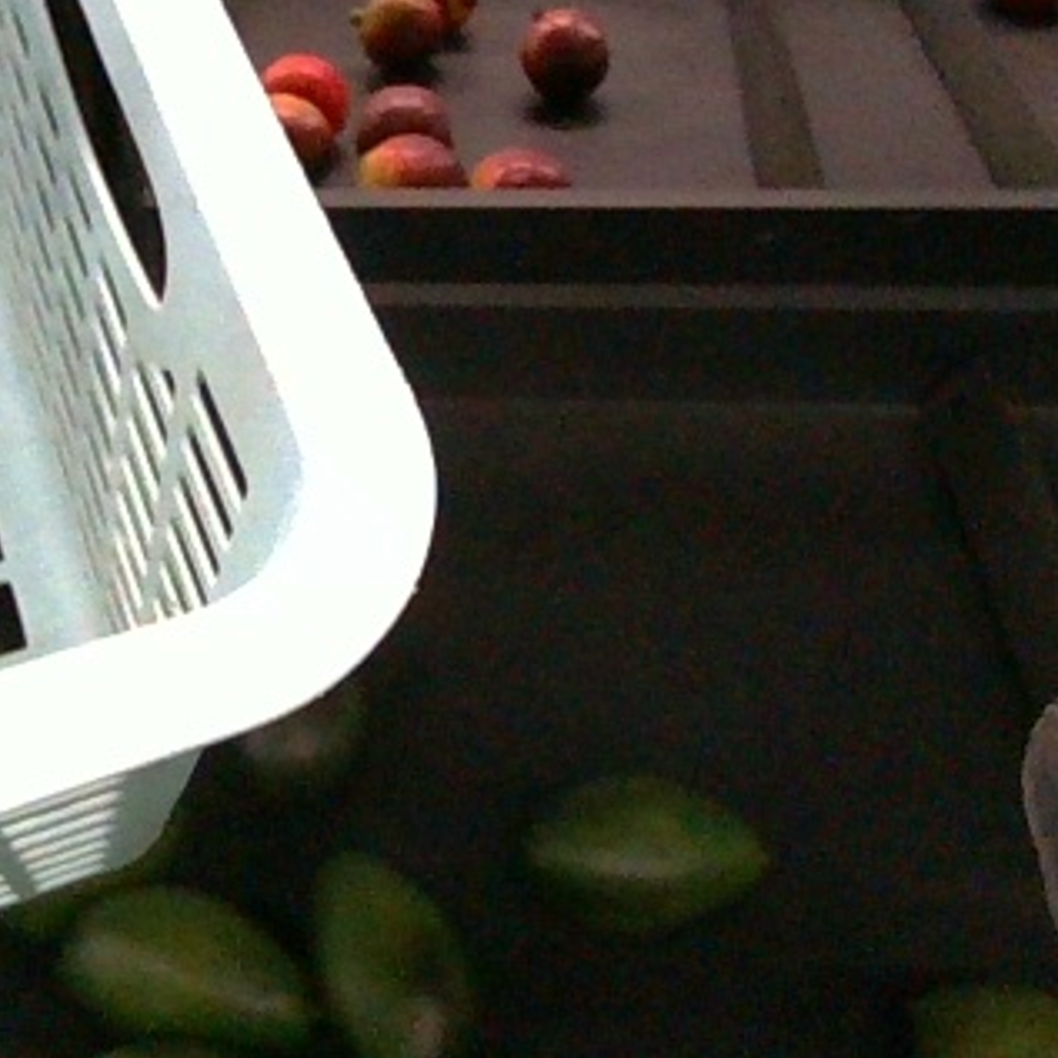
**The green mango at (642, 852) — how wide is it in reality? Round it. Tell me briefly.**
The green mango at (642, 852): about 6 centimeters.

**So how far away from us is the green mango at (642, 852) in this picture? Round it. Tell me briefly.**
Roughly 49 centimeters.

